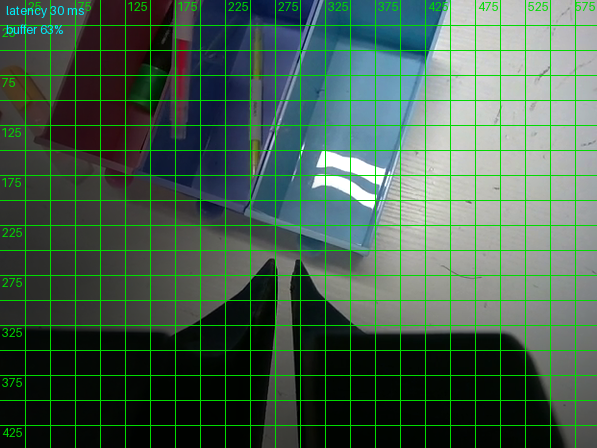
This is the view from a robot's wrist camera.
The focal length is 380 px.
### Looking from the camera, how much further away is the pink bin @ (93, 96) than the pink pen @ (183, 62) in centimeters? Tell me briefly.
About 6.6 cm.

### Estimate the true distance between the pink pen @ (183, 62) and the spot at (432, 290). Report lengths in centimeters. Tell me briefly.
Just about 21.8 cm.

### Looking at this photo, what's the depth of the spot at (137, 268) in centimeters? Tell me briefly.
30.1 cm, roughly.

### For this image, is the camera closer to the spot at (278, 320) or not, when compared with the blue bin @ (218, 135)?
yes

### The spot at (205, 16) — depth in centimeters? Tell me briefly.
Close to 24.4 cm.

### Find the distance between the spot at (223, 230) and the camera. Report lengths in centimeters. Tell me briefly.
29.4 cm.

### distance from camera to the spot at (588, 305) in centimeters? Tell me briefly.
About 25.3 cm.

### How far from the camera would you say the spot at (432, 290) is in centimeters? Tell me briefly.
The spot at (432, 290) sits about 26.8 cm away.

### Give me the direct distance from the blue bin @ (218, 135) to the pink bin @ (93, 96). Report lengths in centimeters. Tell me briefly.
It's about 9.2 cm.

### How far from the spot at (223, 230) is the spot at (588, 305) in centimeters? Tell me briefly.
Straight line: 26.5 cm.

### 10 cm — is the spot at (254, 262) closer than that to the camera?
no

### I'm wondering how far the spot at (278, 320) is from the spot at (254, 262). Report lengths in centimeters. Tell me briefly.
That's roughly 19.3 cm.

